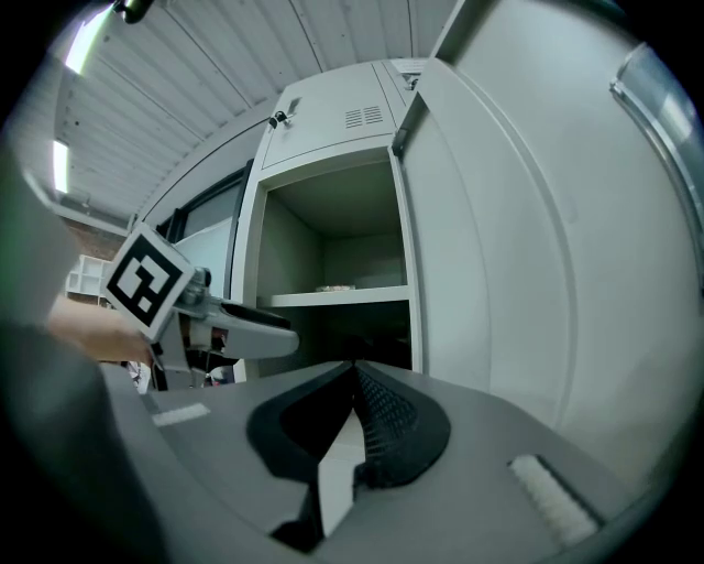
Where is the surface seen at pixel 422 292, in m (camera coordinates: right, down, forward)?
(0.074, 0.014, 0.169)

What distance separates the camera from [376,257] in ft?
1.845

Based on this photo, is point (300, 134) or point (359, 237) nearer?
point (300, 134)

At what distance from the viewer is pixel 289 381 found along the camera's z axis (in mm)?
72

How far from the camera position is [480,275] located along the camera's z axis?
96 millimetres

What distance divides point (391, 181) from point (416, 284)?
0.701 ft

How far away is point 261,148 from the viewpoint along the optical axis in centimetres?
27.0

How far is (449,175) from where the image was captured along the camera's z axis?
0.379 ft

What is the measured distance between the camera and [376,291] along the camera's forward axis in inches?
8.48

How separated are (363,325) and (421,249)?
16.10 inches

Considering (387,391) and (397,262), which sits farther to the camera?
(397,262)

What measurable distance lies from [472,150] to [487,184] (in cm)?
2.9

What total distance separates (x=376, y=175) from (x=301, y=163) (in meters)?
0.127

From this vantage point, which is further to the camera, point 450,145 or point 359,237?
point 359,237

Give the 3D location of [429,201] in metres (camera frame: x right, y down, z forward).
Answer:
(0.078, -0.081, 0.153)

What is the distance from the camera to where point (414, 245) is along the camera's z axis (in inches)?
7.15

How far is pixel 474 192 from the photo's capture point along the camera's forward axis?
0.088 m
